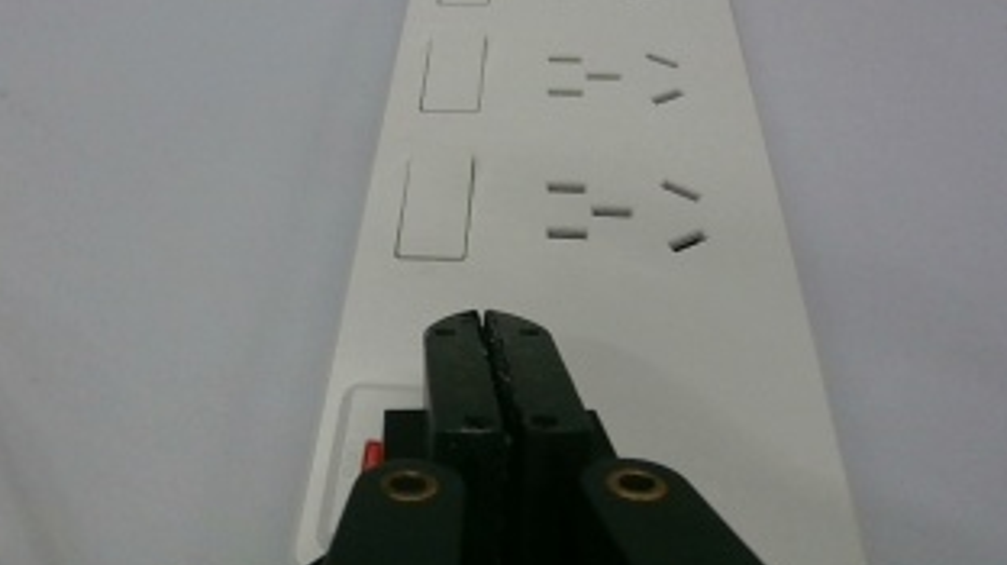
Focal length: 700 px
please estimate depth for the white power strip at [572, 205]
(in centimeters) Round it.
The white power strip at [572, 205] sits about 14 centimeters away.
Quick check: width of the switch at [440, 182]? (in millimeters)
That'd be about 13 millimeters.
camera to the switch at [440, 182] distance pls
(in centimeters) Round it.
Somewhere near 15 centimeters.
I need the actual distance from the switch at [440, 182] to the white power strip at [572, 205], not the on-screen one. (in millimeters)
I'd say 28 millimeters.
